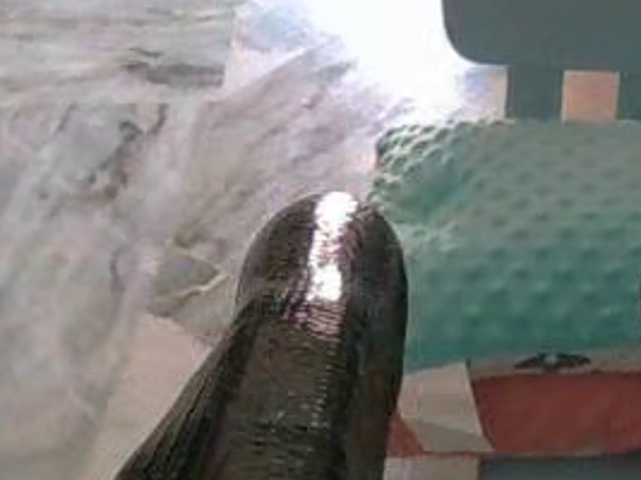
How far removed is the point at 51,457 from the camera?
116.2 centimetres

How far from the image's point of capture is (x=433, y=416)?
25.34 inches

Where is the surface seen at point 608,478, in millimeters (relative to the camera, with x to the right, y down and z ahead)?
(210, 174, 700)

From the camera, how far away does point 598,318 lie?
62.5 centimetres

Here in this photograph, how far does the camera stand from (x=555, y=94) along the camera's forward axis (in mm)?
820

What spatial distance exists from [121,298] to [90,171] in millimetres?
298

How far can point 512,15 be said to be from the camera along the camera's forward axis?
0.787m

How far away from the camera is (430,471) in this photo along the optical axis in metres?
0.698

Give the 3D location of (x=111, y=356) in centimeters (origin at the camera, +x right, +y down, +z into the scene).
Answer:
(-25.2, 14.1, 126.6)

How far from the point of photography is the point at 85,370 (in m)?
1.253

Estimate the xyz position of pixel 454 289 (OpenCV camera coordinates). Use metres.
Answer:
(0.090, 0.032, 0.646)

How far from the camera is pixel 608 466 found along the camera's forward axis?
27.67 inches

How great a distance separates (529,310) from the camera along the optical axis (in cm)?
63.2
